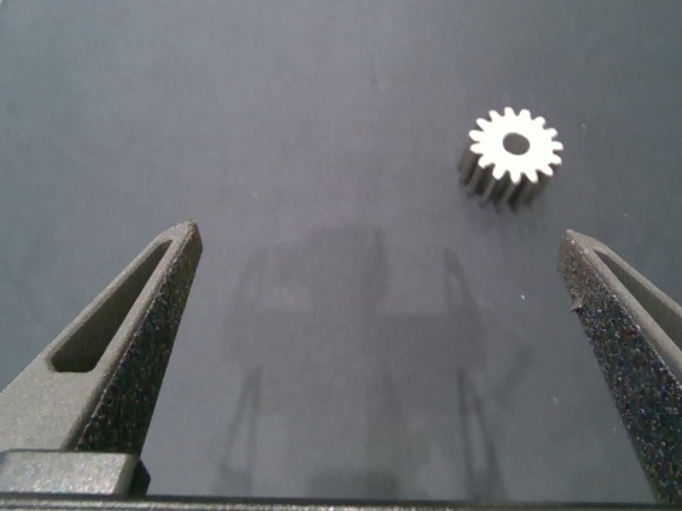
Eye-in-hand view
**How wide is the silver gear near [509, 161], so I know how far to open the claw (centimetres)? Number only.**
4.9

**i need the depth for the silver gear near [509, 161]
Use centimetres. Number only.**
25.1

